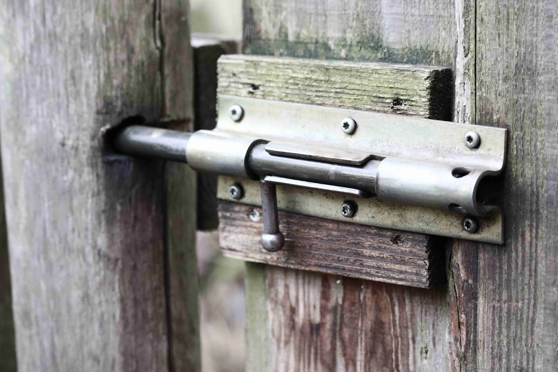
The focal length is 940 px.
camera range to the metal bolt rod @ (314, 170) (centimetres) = 46
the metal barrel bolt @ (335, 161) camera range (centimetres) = 46
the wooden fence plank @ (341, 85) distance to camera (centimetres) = 48
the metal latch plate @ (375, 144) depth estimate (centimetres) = 47
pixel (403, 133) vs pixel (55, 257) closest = pixel (403, 133)
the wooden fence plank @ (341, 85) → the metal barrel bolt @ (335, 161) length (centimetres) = 5
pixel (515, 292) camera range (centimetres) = 44
